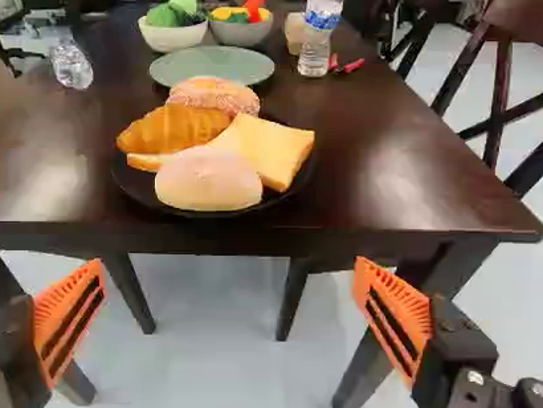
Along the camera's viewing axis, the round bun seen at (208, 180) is 304 mm out.
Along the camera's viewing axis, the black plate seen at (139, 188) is 336 mm out.
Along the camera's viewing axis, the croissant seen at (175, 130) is 366 mm out.
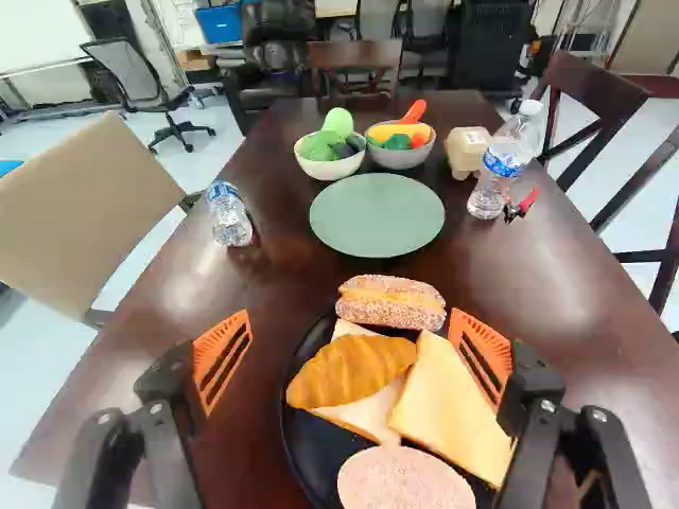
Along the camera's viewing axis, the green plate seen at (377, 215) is 486 mm out.
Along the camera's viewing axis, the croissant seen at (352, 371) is 244 mm out.
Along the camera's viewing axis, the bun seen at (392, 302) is 292 mm out.
